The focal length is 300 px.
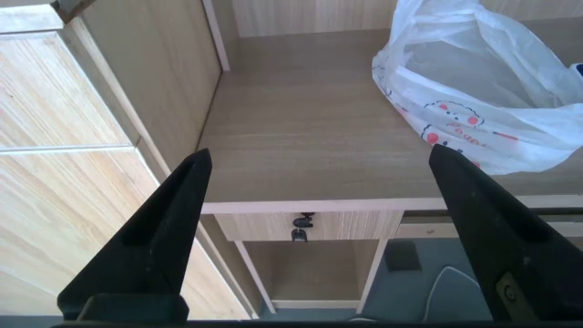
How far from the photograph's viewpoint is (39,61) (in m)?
0.25

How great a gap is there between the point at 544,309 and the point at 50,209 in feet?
1.79

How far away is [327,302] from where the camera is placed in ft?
2.89

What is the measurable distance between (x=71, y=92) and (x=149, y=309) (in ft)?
0.97

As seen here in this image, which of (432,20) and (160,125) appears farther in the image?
(432,20)

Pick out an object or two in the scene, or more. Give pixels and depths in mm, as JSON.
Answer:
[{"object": "white plastic bag", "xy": [483, 82], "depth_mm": 509}]

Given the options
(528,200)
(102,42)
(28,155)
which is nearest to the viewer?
(102,42)

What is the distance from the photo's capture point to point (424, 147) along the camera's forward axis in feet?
1.47

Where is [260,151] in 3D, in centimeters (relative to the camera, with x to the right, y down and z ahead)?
(-5.1, -3.3, 46.4)

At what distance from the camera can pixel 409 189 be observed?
0.41 meters

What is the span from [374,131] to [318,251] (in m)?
0.57

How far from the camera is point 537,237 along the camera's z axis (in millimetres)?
82

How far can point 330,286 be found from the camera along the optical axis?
2.898ft

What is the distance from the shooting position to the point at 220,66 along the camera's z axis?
0.59 meters

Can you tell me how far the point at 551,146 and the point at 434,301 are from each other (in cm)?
75.3

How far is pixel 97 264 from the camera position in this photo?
7.6 cm

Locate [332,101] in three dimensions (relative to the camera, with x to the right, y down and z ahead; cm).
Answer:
(6.9, -12.6, 52.6)

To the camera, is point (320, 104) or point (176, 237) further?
point (320, 104)
